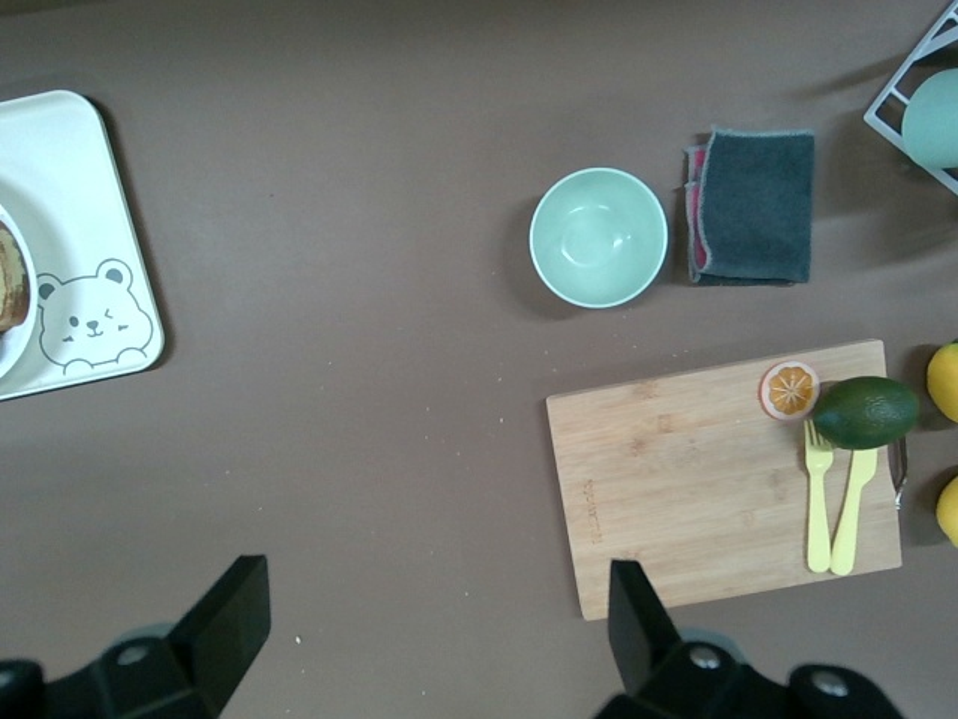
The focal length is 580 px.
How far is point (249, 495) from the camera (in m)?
0.592
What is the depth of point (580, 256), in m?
0.543
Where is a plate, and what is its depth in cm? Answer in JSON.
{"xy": [15, 340], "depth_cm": 56.7}
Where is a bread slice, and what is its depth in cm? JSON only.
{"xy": [15, 285], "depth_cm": 53.6}
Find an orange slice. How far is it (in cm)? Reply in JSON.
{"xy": [789, 385], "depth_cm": 55.2}
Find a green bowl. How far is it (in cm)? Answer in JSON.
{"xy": [600, 231], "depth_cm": 53.7}
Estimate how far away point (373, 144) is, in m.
0.545
